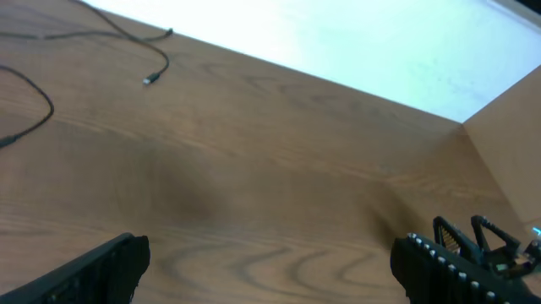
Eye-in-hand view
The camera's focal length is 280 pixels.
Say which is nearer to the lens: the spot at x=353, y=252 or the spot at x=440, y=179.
spot at x=353, y=252
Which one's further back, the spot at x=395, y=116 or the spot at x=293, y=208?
spot at x=395, y=116
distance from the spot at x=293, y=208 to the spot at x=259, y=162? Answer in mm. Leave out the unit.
118
